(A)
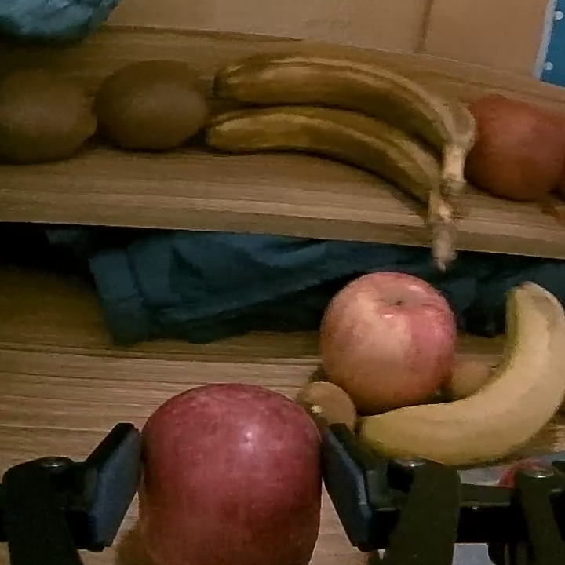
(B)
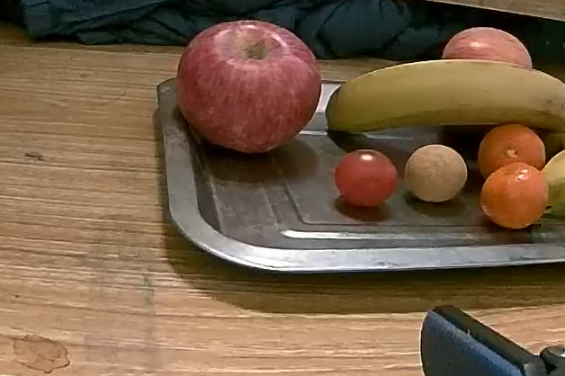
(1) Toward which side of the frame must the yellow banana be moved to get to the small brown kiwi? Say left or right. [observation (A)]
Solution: left
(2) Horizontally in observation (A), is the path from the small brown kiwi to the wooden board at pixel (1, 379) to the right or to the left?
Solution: left
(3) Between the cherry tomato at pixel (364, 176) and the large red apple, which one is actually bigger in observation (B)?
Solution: large red apple
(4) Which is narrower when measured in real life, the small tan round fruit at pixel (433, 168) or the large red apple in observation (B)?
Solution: small tan round fruit
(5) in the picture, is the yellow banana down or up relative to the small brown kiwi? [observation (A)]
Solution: down
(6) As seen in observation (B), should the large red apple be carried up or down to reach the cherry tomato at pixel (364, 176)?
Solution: down
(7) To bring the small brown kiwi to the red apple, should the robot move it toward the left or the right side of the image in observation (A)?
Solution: right
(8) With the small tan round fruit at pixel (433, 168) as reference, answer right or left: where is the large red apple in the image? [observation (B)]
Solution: left
